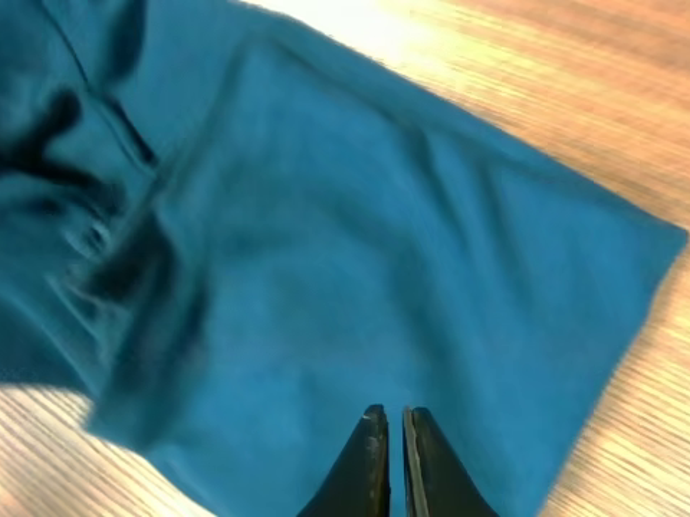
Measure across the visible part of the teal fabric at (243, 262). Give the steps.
Actual size ≈ 23.3 cm
Edge pixels: (141, 452), (356, 54)
Apparent size = √((356 - 141)² + (452 - 54)²) = 452 px
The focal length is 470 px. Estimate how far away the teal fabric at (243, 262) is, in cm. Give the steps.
Depth = focal length · actual size / apparent size = 470 · 23.3 / 452 = 24.2 cm
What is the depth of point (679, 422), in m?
0.18
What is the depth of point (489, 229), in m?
0.20
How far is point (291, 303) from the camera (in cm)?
22.6
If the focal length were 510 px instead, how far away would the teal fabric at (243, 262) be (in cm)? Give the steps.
Depth = focal length · actual size / apparent size = 510 · 23.3 / 452 = 26.3 cm
